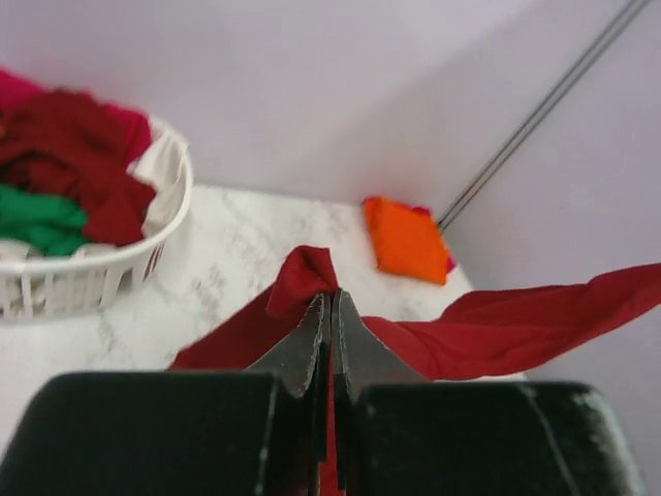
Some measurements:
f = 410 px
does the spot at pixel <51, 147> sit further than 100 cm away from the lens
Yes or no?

No.

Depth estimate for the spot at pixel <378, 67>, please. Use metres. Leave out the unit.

0.781

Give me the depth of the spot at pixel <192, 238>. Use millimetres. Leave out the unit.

761

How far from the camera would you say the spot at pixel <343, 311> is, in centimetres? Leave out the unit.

11.6

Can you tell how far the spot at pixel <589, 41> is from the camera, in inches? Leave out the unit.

34.7

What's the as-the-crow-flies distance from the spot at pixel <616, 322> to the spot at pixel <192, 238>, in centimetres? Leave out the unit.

68.8

